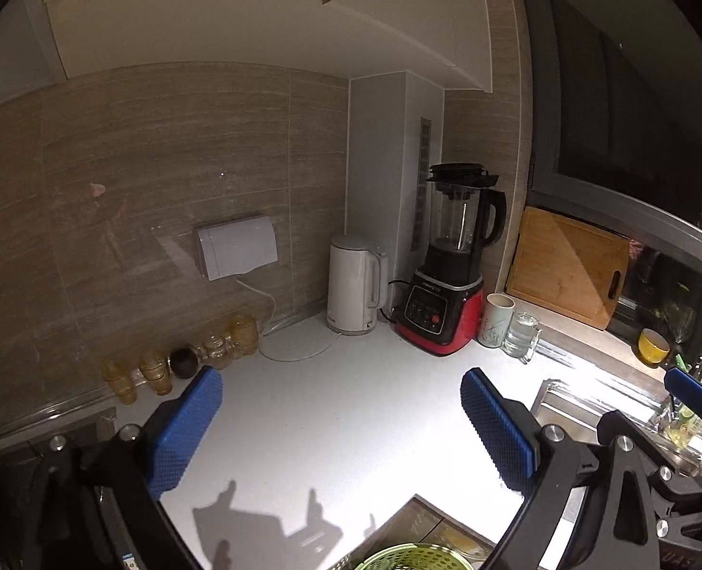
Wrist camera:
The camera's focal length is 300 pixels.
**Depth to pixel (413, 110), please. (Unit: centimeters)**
Around 66.4 cm.

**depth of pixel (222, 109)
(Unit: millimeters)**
The camera is 525 mm from pixel (222, 109).

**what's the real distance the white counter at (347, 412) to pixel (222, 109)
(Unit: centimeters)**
About 71.1 cm apart.

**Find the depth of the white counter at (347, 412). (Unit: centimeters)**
56.8 cm.

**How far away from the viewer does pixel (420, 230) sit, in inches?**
Around 33.6 in.

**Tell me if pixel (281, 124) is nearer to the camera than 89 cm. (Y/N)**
Y.

